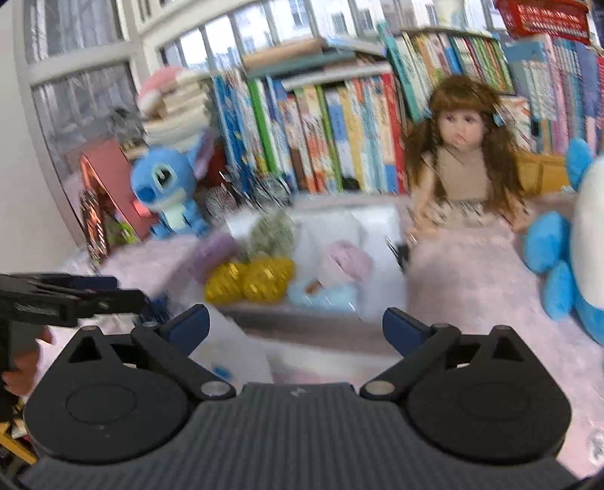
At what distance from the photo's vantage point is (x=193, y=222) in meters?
0.530

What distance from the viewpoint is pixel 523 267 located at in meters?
0.269

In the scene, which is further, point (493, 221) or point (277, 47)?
point (277, 47)

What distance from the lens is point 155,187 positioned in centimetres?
46.4

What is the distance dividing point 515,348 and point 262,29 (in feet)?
2.967

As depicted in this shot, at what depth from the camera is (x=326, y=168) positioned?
55.7 centimetres

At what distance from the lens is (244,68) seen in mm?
476

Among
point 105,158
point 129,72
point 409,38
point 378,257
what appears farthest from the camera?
point 129,72

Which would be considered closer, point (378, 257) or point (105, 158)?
point (378, 257)

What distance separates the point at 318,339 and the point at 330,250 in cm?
9.3

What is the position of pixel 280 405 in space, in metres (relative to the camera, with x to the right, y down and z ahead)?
(-0.004, 0.034, 0.051)

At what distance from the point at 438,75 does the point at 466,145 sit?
0.641ft

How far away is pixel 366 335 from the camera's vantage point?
0.254 meters

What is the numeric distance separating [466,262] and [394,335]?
0.263 meters

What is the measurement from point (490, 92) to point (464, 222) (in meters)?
0.199

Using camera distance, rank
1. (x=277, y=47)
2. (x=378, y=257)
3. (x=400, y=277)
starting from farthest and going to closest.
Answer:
(x=277, y=47), (x=378, y=257), (x=400, y=277)

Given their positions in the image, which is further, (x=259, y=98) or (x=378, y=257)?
(x=259, y=98)

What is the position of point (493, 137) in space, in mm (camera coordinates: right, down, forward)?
(273, -145, 307)

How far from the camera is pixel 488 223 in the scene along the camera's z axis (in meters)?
0.360

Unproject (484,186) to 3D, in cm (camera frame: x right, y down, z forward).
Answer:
(27.4, -8.0, 34.5)

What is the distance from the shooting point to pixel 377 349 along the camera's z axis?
0.242 metres

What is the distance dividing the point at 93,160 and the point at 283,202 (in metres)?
0.443

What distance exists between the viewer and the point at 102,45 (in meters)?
0.551
